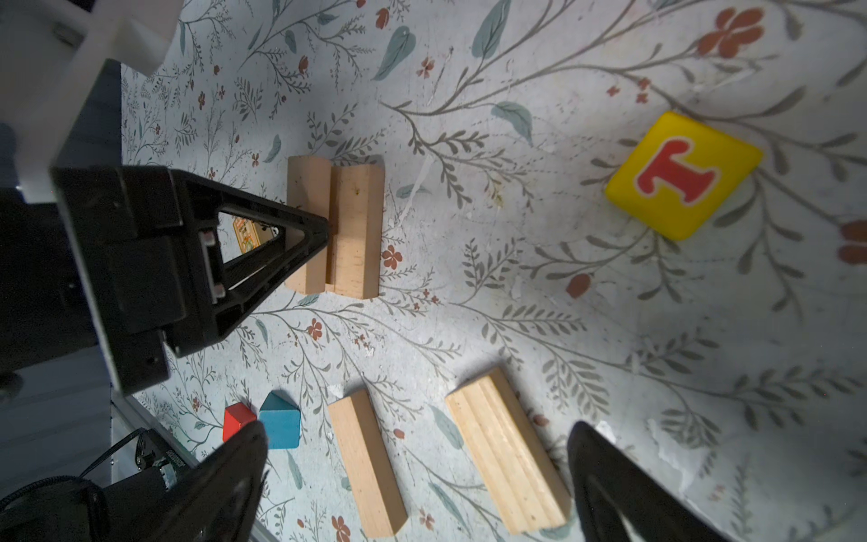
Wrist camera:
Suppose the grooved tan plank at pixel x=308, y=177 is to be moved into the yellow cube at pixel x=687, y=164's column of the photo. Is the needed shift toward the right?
yes
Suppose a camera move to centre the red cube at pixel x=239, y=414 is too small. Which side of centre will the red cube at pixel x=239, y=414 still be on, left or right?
left
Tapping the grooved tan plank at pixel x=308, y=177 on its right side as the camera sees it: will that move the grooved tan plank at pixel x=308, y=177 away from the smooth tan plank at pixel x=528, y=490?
yes
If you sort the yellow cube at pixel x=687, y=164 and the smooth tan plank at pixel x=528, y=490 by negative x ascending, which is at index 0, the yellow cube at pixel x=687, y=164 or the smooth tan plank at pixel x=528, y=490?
the yellow cube
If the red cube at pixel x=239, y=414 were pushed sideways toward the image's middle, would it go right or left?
right
